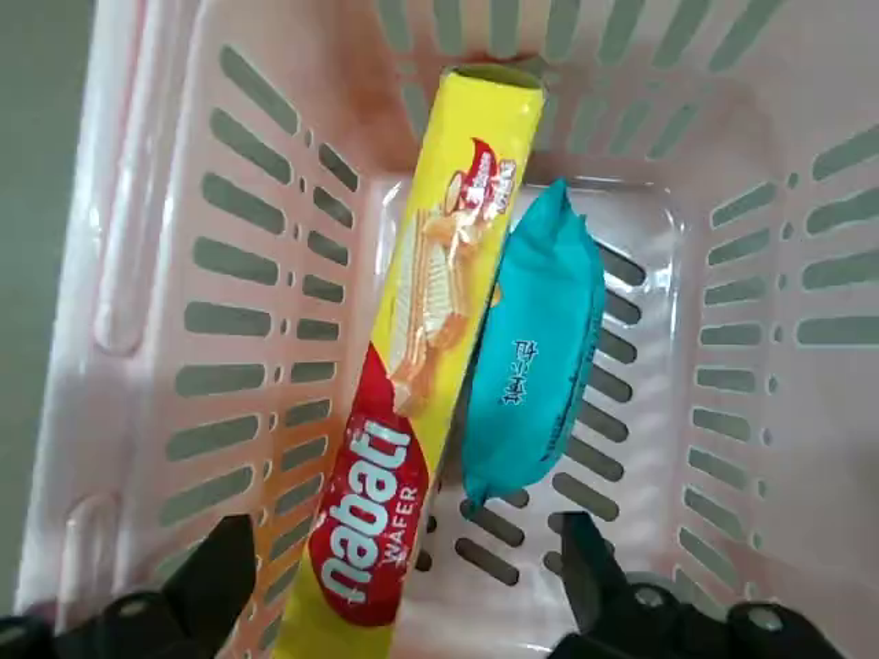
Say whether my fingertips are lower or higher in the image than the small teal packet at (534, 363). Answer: lower
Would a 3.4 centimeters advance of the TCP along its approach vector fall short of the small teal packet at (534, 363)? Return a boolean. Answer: true
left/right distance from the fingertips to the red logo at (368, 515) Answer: 1.3 centimeters to the left
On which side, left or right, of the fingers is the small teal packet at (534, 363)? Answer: right
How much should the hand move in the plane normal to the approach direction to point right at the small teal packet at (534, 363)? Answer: 4.4 centimeters to the right and 3.7 centimeters up
